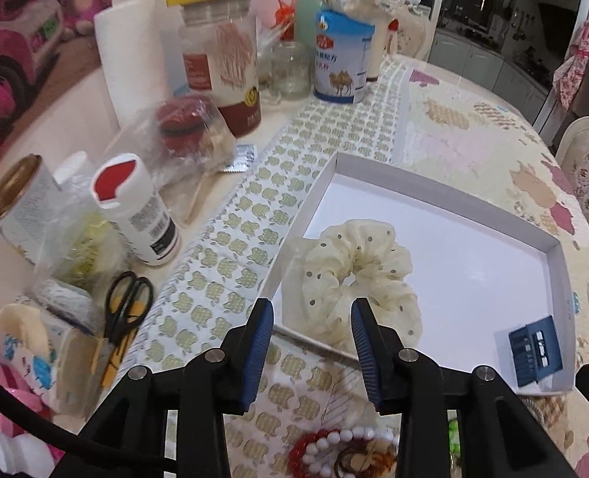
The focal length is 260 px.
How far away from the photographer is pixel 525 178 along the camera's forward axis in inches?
13.29

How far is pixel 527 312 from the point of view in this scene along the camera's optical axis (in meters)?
0.202

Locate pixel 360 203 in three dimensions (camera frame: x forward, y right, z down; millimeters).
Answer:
(289, 74, -40)

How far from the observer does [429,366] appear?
0.219 ft

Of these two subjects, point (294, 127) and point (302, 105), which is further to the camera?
point (302, 105)

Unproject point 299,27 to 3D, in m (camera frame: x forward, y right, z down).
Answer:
(0.433, 0.002, -0.452)

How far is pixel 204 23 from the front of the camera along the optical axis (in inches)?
9.03

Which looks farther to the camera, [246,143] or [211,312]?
[246,143]

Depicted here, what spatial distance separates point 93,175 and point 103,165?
15mm

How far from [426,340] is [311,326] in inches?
4.18

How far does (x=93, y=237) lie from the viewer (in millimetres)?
205

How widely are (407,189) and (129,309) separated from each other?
0.331 metres

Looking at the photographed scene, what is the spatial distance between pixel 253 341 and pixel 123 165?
0.186 m

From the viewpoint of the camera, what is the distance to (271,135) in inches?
14.79

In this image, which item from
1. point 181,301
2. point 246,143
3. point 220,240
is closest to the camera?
point 181,301

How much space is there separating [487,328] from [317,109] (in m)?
0.411

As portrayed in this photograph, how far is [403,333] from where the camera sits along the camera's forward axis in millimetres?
178

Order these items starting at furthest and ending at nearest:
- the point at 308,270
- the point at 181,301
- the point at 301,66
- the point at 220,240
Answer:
1. the point at 301,66
2. the point at 220,240
3. the point at 181,301
4. the point at 308,270

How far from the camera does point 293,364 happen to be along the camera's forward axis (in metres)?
0.196

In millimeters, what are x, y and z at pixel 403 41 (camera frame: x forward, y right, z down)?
(1008, 549, -1041)

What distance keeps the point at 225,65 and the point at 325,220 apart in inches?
9.30

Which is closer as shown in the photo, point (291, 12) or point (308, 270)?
point (308, 270)

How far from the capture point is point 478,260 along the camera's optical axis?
24.3 centimetres
